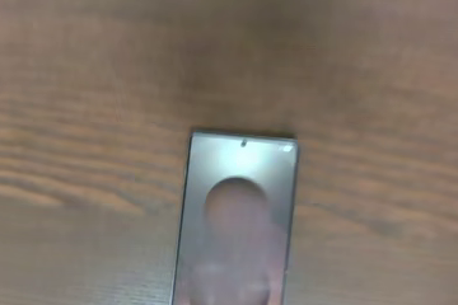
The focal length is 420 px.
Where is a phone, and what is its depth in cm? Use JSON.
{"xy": [242, 167], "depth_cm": 28.7}
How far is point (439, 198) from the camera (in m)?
0.288
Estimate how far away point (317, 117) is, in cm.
29.6
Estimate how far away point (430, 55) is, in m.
0.293
